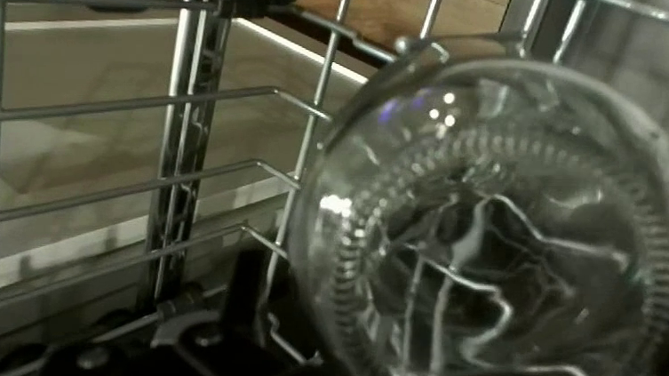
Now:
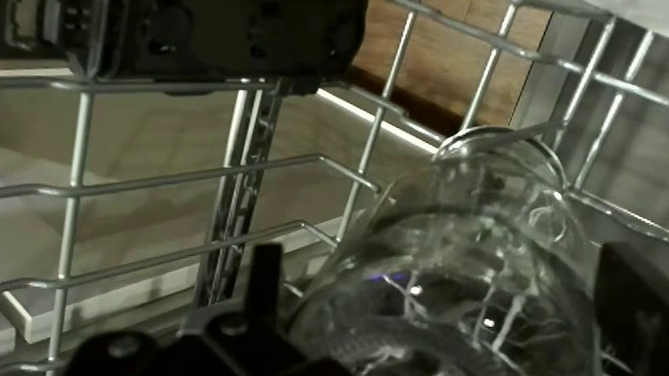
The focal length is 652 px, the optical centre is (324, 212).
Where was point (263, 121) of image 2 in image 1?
[209, 52]
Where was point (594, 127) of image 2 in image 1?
[557, 39]
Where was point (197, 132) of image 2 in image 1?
[160, 85]
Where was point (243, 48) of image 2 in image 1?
out of view
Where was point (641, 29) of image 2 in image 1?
out of view
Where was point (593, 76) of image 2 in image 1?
out of view
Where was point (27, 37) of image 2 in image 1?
out of view
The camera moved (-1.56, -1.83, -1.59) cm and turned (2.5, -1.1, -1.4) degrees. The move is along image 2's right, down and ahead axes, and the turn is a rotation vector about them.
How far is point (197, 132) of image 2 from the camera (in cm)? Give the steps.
In image 1: (160, 85)
Lens distortion: small
Corrected for the turn = (160, 85) rotated by (-2.5, 1.1, 1.4) degrees = (177, 111)
Disparity in y = 111 - 132 = -21 px
Pixels from centre = 111 - 212 = -101 px
Depth = (focal length * move down - pixels from centre * move ahead) / disparity = (652 * (-1.83) - (-101) * (-1.59)) / (-21) = (-1193.16 - 160.59) / (-21) = -1353.75 / (-21) = 64.5 cm
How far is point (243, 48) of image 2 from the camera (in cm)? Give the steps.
In image 1: out of view, so can't triangulate
Depth by eye ~ 27.1 cm
